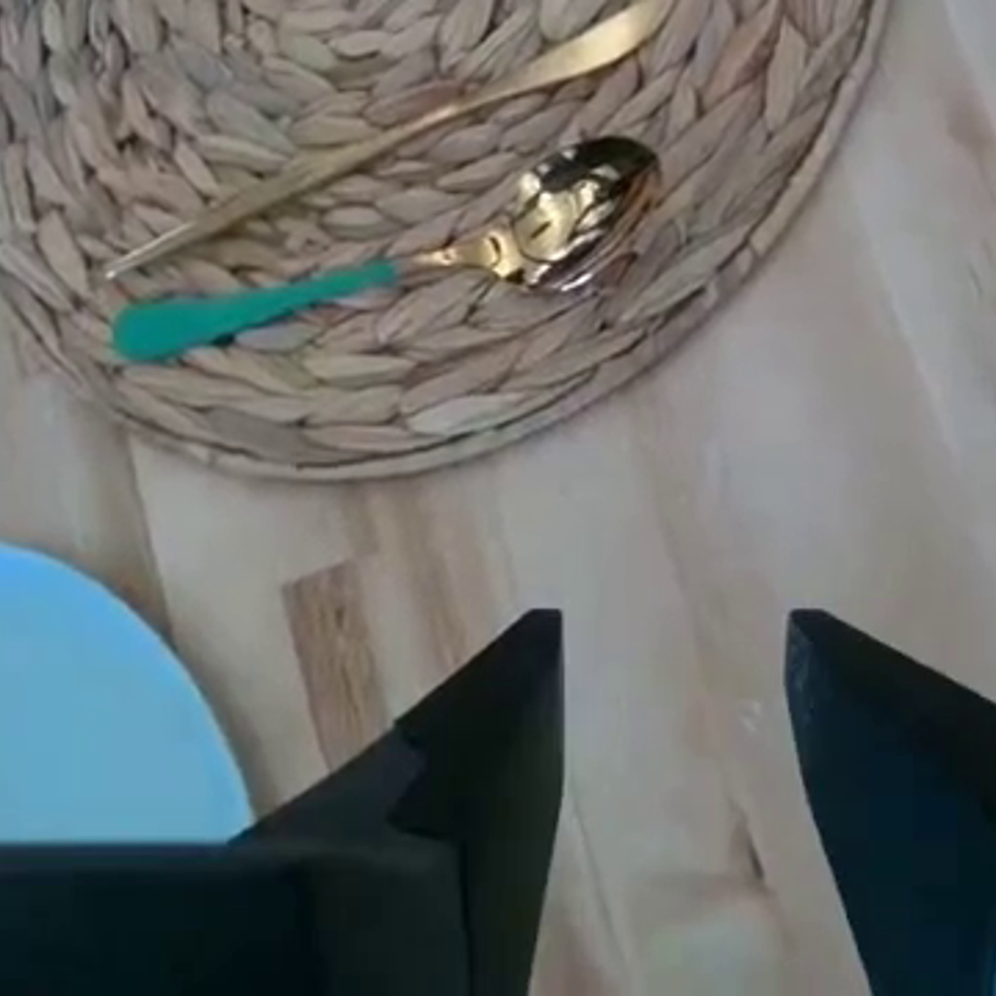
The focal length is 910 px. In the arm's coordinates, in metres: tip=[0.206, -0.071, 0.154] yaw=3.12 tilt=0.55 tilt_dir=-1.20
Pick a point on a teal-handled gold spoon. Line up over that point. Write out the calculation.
Teal-handled gold spoon: pixel (410, 258)
Where the gripper would land: (769, 643)
Gap right in the picture ≈ -0.112 m
Gap up in the picture ≈ 0.124 m
Picture right, in the arm's axes = (cos(yaw), sin(yaw)) = (cos(3.12), sin(3.12)) = (-1.000, 0.022)
Picture up, in the arm's axes = (-sin(yaw), cos(yaw)) = (-0.022, -1.000)
Move = gap right · picture right + gap up · picture up = -0.112 · (-1.000, 0.022) + 0.124 · (-0.022, -1.000) = (0.109, -0.126) m
Target = tip + move = (0.206, -0.071) + (0.109, -0.126) = (0.315, -0.197) m
Length of the move = √(0.109² + (-0.126)²) = 0.167 m
Lined up before moving (within 0.02 m)? 0.167 ≥ 0.02, so no
